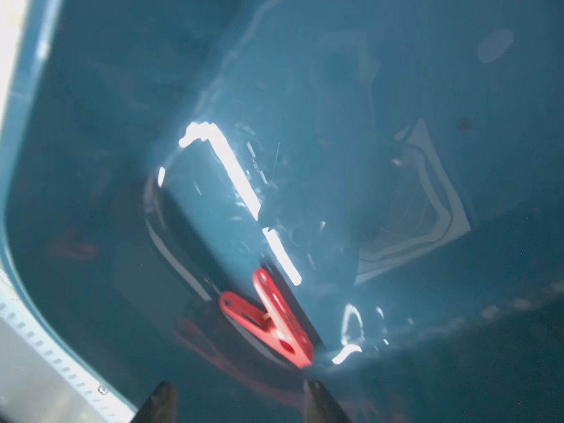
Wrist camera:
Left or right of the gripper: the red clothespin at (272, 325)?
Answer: right
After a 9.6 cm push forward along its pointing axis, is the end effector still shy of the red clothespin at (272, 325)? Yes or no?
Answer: no
